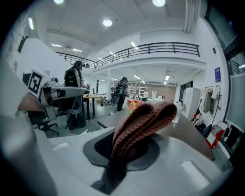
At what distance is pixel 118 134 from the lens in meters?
0.069

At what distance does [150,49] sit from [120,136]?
11.536 ft

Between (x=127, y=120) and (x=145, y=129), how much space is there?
0.081 ft

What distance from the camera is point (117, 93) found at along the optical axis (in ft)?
6.664

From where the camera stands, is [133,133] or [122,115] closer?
[133,133]

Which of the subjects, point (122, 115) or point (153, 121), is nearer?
point (153, 121)

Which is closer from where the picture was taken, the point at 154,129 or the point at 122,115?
the point at 154,129

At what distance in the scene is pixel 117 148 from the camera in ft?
0.214

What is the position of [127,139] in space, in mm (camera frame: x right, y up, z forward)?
(6, -52, 64)

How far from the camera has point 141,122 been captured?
2.43 inches

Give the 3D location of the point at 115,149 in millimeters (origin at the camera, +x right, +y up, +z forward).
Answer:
(-11, -72, 64)

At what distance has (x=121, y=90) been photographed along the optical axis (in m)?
2.008

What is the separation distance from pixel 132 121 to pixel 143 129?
1.7 cm

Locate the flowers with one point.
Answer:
[133, 104]

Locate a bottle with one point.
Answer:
(177, 115)

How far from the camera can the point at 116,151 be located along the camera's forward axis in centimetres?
6.4

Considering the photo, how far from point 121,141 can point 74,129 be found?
163.0cm

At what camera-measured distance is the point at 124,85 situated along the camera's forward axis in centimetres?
206.1

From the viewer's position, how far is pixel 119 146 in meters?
0.066
